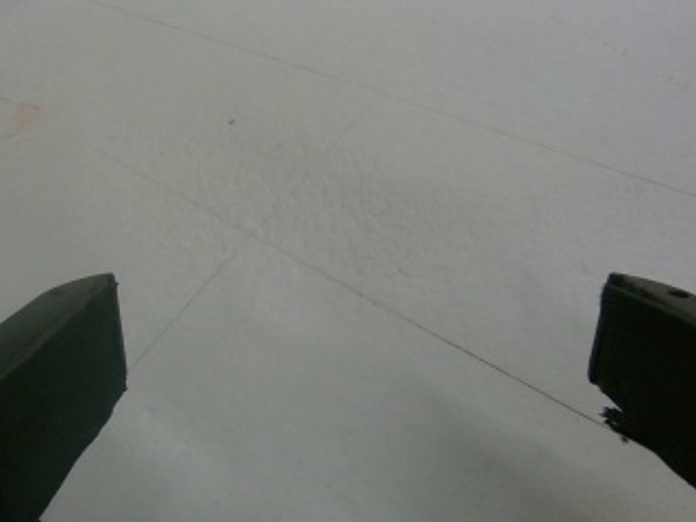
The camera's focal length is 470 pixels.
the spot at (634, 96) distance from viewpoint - 20.6 centimetres
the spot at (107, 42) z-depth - 26.3 centimetres
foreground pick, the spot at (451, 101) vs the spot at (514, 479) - The spot at (514, 479)
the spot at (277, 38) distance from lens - 25.1 centimetres
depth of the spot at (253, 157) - 20.3 centimetres
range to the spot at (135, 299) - 16.8 centimetres
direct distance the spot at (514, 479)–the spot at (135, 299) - 13.6 centimetres
